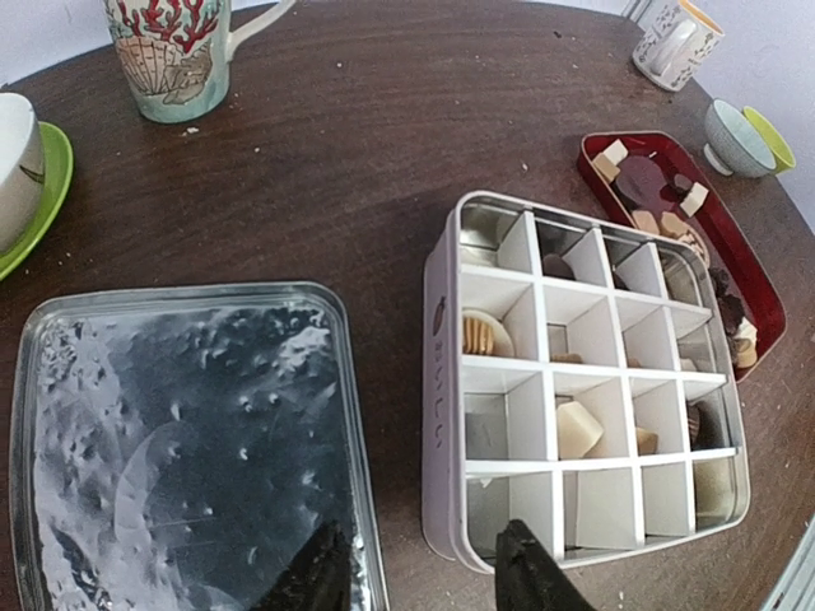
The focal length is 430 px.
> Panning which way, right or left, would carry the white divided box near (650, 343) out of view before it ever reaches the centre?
left
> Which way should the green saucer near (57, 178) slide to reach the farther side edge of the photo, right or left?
right
